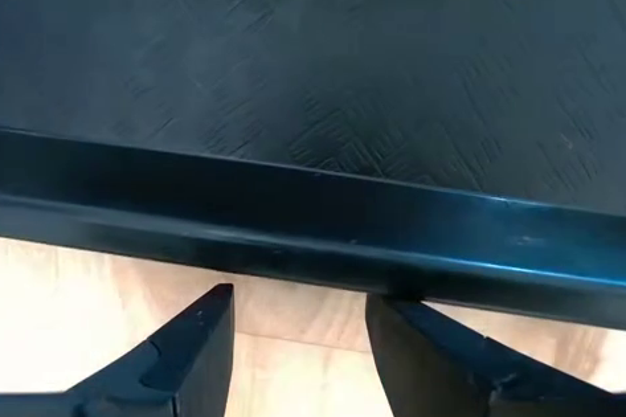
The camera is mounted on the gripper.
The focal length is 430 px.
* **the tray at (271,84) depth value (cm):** 11.5
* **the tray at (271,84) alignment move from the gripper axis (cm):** left 0.7, up 5.4
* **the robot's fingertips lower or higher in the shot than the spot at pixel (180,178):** lower
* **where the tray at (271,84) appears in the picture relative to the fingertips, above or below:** above
